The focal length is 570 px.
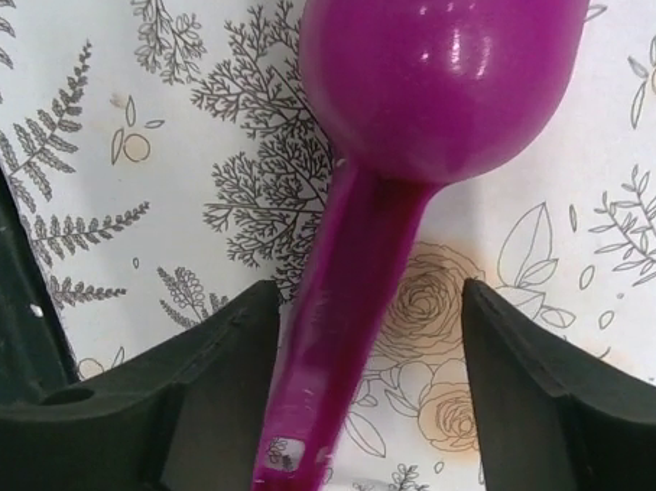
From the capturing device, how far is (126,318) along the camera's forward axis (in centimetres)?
17.4

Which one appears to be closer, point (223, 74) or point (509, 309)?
point (509, 309)

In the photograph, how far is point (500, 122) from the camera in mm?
106

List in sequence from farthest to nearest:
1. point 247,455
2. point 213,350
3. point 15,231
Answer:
point 15,231 > point 247,455 > point 213,350

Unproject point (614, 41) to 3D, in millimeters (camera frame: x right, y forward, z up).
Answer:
(72, 134, 51)

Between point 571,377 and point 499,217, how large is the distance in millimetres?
77

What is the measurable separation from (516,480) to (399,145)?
0.06 m

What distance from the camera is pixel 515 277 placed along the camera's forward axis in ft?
0.52

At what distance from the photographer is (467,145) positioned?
0.356ft

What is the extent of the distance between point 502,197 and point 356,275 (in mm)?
48

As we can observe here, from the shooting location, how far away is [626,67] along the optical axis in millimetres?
136

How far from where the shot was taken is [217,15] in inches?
5.52

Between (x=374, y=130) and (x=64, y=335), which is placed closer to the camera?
(x=374, y=130)

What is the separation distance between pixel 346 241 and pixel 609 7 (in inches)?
3.41

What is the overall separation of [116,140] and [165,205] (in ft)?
0.07

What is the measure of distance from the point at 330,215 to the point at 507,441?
0.206 ft

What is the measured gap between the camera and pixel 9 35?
147 millimetres

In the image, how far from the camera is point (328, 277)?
13.7cm

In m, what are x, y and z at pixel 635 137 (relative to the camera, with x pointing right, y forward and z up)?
(0.081, 0.142, 0.028)

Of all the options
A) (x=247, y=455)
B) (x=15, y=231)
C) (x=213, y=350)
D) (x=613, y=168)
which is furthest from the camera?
(x=15, y=231)

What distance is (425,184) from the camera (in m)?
0.12

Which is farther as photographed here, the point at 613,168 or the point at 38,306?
the point at 38,306

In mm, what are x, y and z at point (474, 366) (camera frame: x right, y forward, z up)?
(34, 132, -28)
